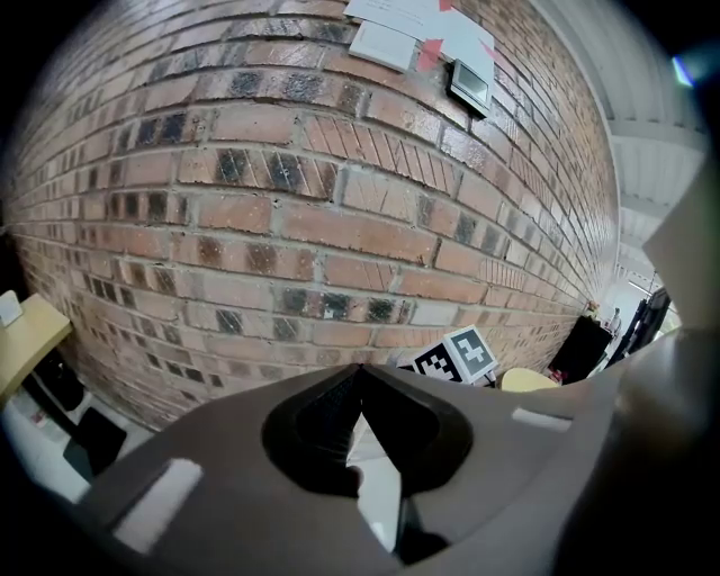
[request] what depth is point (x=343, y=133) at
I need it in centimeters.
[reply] Relative to the camera, point (x=343, y=133) sits at a depth of 17.3cm.
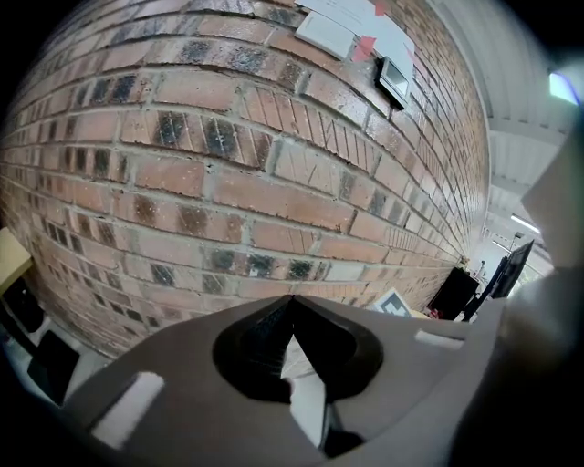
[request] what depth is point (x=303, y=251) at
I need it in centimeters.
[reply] Relative to the camera, point (x=303, y=251) sits at a depth of 25.3cm.
